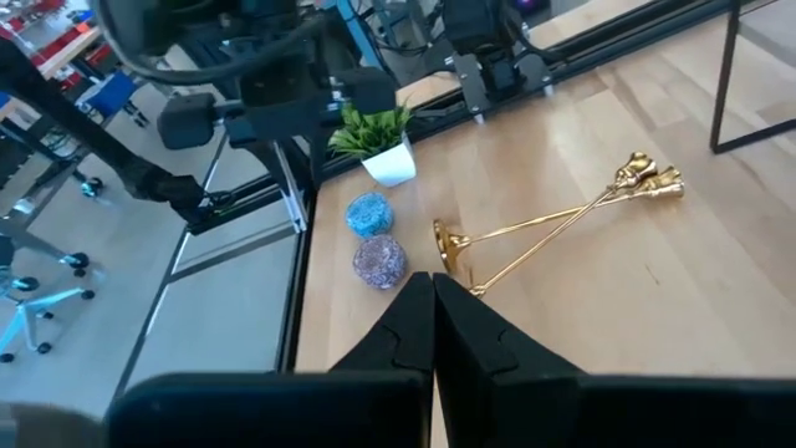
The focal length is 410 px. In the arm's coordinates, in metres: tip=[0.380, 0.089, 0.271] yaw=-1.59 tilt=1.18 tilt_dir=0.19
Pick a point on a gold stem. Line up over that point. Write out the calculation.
Gold stem: at (610, 192)
Spot straight below the gripper: below the picture
Error right in the picture ≈ 0.102 m
Error up in the picture ≈ 0.249 m
Picture right, in the arm's axes = (cos(yaw), sin(yaw)) = (cos(-1.59), sin(-1.59)) = (-0.019, -1.000)
Picture up, in the arm's axes = (-sin(yaw), cos(yaw)) = (1.000, -0.019)
Move = error right · picture right + error up · picture up = 0.102 · (-0.019, -1.000) + 0.249 · (1.000, -0.019) = (0.247, -0.107) m
Target = tip + move = (0.380, 0.089) + (0.247, -0.107) = (0.627, -0.018) m
Length of the move = √(0.247² + (-0.107)²) = 0.269 m
Lined up before the move (within 0.02 m)? 0.269 ≥ 0.02, so no
